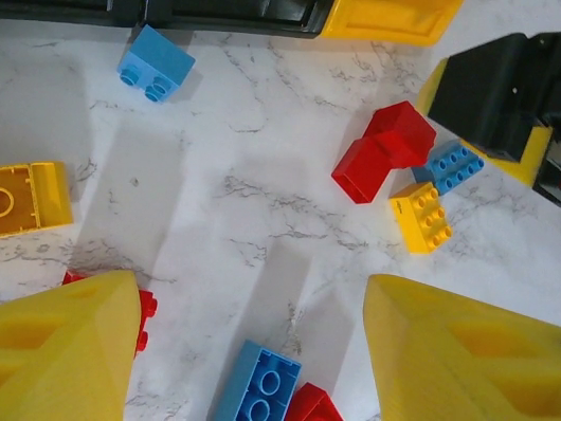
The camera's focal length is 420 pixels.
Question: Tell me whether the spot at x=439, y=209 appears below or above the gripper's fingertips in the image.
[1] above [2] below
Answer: 1

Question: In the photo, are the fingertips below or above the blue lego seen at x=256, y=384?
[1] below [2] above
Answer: 2

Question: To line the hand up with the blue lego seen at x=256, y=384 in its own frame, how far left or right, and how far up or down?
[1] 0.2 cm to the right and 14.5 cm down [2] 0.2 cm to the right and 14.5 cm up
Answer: 1

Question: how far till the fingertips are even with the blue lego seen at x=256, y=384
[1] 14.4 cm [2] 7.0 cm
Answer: 2

